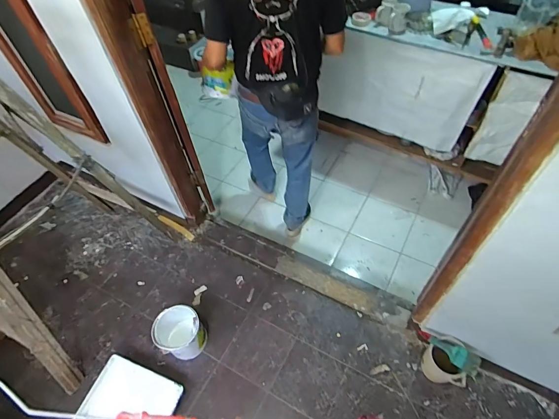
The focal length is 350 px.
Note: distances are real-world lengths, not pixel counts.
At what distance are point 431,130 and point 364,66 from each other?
0.507 m

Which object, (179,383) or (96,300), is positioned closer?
(179,383)

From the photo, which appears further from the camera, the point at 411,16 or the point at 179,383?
the point at 411,16

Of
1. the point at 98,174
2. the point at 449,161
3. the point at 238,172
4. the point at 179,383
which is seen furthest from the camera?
the point at 238,172

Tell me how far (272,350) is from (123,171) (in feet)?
3.802

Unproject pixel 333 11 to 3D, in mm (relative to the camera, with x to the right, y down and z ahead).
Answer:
(192, -706, 1236)

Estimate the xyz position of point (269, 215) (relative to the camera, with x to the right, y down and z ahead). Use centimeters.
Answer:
(-5.8, 3.4, 209.4)

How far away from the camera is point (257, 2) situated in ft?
3.657

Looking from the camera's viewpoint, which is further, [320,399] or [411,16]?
[411,16]

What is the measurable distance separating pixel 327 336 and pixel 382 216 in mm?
854

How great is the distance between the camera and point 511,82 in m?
1.537

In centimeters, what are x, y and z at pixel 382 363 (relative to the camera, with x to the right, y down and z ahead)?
(44.1, 65.5, 148.3)

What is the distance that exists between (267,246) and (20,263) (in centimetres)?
145.4

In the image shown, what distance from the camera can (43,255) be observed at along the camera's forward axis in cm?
204.8

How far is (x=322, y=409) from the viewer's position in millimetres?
1388

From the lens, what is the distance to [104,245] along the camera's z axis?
1.968 metres

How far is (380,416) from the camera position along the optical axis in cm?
136.1

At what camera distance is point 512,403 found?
1354mm

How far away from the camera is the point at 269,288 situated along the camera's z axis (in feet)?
5.663

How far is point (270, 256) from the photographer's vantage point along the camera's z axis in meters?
1.824

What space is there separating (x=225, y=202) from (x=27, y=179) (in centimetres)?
120.6

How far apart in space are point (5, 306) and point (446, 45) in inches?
79.47

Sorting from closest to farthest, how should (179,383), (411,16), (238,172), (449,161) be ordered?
(179,383) → (411,16) → (449,161) → (238,172)
